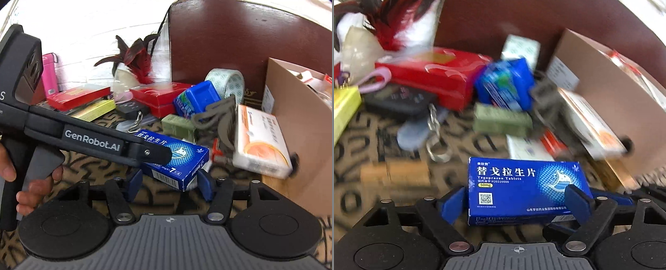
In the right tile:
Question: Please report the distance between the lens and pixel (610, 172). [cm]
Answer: The camera is 21.5 cm from pixel (610, 172).

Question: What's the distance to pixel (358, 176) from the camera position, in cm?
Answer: 13.6 cm from the camera.

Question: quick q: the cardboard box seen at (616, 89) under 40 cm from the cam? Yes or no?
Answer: yes

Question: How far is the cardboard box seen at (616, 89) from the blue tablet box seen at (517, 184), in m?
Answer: About 0.202 m, straight-line.

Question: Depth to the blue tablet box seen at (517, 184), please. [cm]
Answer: 13.7 cm, roughly.

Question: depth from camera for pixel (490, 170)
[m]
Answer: It's 0.142 m away.

